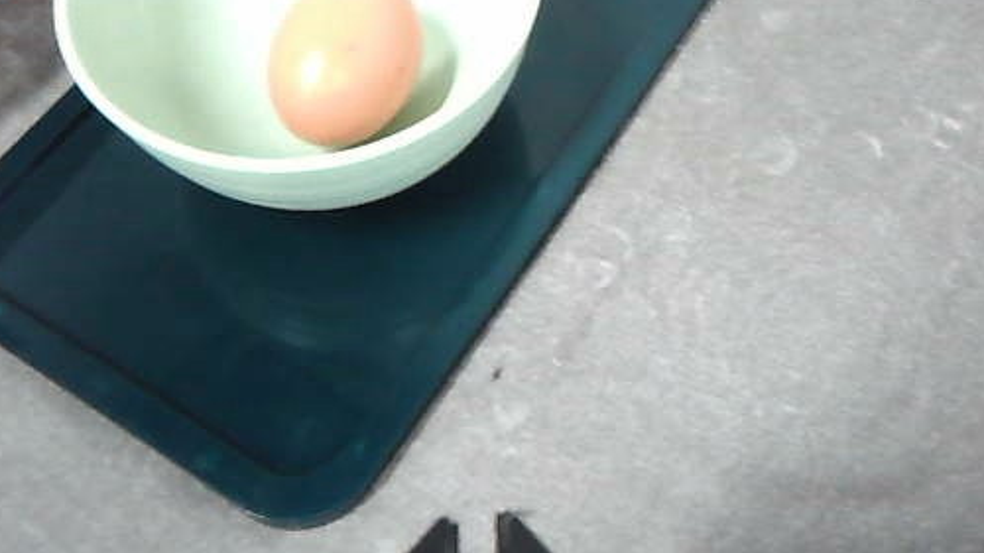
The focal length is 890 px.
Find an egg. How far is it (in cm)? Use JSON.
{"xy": [347, 48], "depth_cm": 25.4}
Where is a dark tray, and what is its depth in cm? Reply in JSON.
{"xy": [272, 345], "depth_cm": 26.5}
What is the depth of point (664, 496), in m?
0.247
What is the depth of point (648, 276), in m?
0.274
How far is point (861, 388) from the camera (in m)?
0.257
